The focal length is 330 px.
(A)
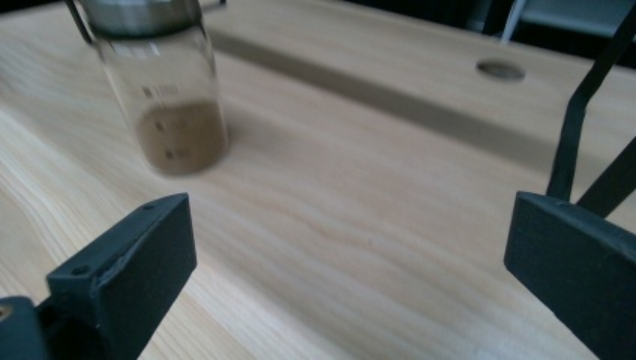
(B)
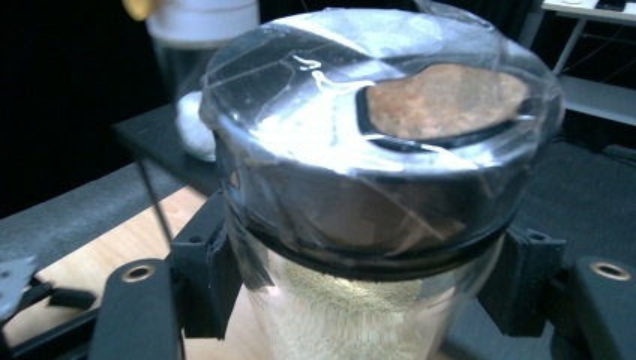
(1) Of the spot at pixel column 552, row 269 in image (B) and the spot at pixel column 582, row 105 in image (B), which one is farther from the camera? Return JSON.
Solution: {"result": "spot at pixel column 582, row 105 in image (B)"}
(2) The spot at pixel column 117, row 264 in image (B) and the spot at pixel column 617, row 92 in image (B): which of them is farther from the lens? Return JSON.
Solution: {"result": "spot at pixel column 617, row 92 in image (B)"}
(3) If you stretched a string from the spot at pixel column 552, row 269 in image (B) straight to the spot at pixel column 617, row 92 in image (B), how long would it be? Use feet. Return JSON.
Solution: {"result_ft": 6.5}
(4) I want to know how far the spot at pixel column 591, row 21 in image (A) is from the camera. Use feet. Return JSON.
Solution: {"result_ft": 4.7}
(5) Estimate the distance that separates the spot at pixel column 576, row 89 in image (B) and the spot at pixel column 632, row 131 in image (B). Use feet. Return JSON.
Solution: {"result_ft": 1.1}
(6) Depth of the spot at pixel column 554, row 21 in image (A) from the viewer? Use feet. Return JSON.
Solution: {"result_ft": 4.9}
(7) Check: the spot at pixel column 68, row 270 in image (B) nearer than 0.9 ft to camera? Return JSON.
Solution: {"result": false}
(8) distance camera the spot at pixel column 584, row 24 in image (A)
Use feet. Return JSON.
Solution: {"result_ft": 4.7}
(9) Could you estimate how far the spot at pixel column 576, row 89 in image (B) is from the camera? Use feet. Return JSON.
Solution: {"result_ft": 5.0}
